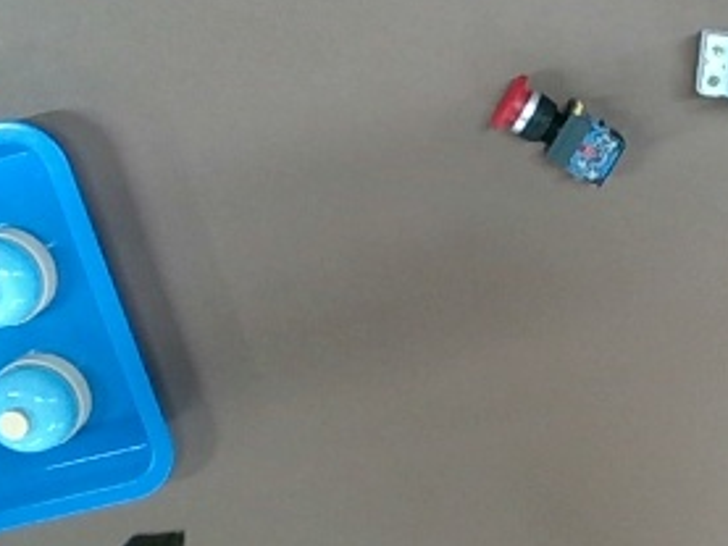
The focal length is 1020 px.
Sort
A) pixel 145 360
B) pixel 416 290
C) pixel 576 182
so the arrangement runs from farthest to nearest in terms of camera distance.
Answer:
pixel 145 360 > pixel 416 290 > pixel 576 182

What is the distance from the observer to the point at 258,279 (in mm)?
698

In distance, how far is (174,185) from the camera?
2.257 feet

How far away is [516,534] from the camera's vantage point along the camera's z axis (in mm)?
722

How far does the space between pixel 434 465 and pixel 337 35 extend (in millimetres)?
299

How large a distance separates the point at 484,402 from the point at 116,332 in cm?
24.1

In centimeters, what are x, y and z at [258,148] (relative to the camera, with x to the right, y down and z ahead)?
(-6.5, -8.1, 66.9)

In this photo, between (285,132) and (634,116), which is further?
(285,132)

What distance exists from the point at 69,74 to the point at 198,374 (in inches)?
8.42

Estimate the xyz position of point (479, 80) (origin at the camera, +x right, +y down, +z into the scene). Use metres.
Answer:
(0.072, -0.120, 0.627)

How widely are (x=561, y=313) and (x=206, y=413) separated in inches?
9.97

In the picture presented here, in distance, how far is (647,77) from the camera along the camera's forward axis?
605 millimetres

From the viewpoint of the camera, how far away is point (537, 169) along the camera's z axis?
2.091ft

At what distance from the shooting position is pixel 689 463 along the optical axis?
68.0 centimetres

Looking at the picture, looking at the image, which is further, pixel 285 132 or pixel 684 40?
pixel 285 132

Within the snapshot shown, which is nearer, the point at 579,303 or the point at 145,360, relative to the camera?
the point at 579,303

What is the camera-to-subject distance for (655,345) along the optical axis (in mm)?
659

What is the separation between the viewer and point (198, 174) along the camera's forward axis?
0.68 m

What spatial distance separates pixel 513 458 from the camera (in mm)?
704

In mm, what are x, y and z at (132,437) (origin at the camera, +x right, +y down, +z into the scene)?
(-154, 111, 749)

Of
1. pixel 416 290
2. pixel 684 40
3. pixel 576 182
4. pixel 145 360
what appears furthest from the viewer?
pixel 145 360

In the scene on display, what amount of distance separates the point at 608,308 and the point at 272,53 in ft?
0.89

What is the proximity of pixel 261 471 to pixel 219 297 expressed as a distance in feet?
0.42
